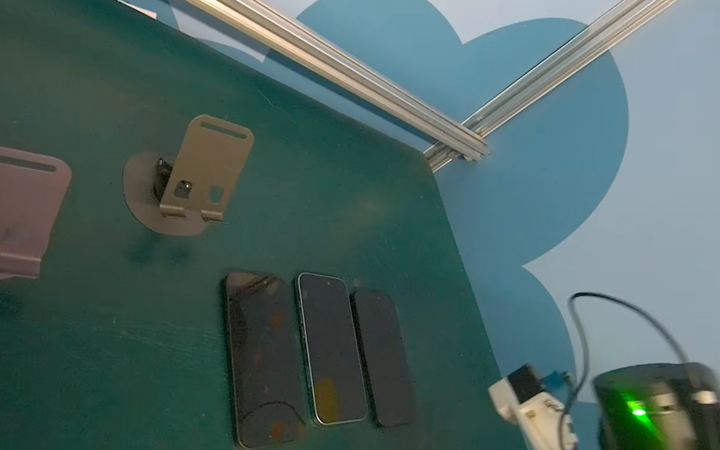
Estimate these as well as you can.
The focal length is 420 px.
Question: Report the depth value at pixel (488, 352). (Unit: metres)
Answer: 0.669 m

Question: From where this photo was taken, how far away is pixel (661, 35)? (Unit: metres)
Answer: 0.654 m

Question: Report the point-to-point distance between pixel (661, 35) and pixel (488, 352). (Unit: metres)
Answer: 0.502 m

Question: How far off is pixel (673, 421) from pixel (461, 58)? (Unit: metres)
Answer: 0.537 m

Question: Let me know how far beyond pixel (122, 118) pixel (647, 24) sits along the viewing direction. (Unit: metres)
Answer: 0.293 m

Question: What's the distance from my viewpoint to pixel (547, 434)? (Unit: metres)
Answer: 0.348 m

Question: Tell me the distance from the viewpoint to pixel (461, 58). (Unit: metres)
Answer: 0.667 m

